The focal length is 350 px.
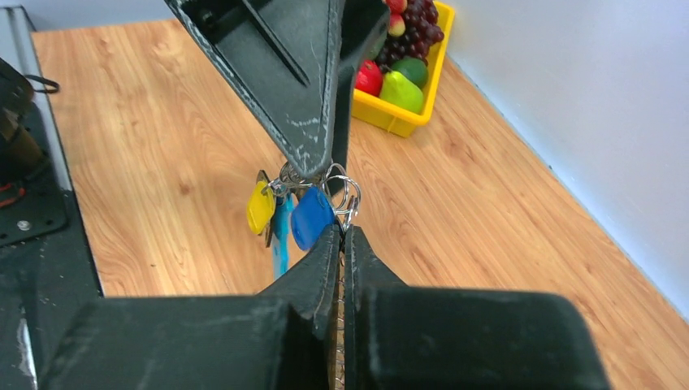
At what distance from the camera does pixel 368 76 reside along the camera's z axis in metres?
0.55

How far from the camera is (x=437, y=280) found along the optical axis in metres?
0.47

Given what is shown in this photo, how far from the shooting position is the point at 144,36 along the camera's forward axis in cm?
57.5

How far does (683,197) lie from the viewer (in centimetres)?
51.4

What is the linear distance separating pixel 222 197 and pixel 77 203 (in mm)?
166

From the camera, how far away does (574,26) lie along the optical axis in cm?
56.2

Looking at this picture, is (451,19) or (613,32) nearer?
(613,32)

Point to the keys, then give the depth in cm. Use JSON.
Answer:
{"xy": [309, 218], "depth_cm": 15.4}

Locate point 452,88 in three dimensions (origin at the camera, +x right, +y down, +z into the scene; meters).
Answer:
(0.225, -0.209, 0.699)

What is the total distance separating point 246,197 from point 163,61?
284 millimetres

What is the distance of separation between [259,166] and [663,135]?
59.5 centimetres

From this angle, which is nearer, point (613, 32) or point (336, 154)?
point (336, 154)

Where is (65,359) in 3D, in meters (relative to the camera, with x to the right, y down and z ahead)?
(-0.025, 0.015, 0.031)

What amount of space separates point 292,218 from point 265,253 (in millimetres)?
288

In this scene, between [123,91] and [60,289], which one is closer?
[60,289]

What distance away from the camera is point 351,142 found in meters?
0.56

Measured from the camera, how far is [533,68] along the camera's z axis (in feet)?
2.09

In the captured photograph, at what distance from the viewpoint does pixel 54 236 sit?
38.4 centimetres
